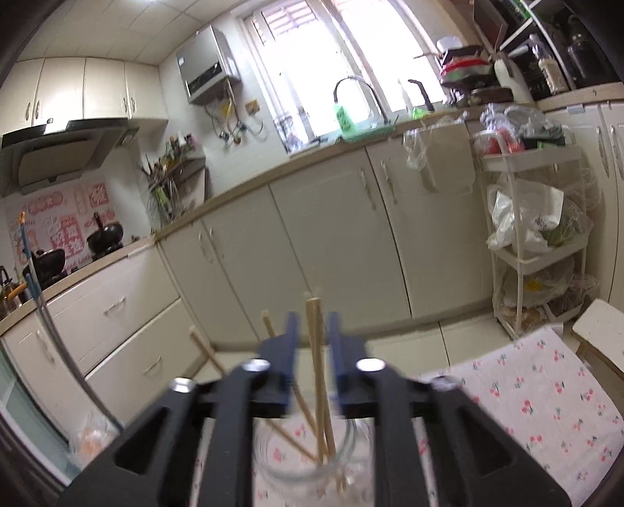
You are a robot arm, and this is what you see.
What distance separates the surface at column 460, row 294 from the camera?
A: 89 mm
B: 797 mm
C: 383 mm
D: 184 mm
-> B: 797 mm
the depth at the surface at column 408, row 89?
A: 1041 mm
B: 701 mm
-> A: 1041 mm
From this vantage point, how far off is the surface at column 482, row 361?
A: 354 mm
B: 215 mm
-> B: 215 mm
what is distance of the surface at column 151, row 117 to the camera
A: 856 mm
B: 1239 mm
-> B: 1239 mm
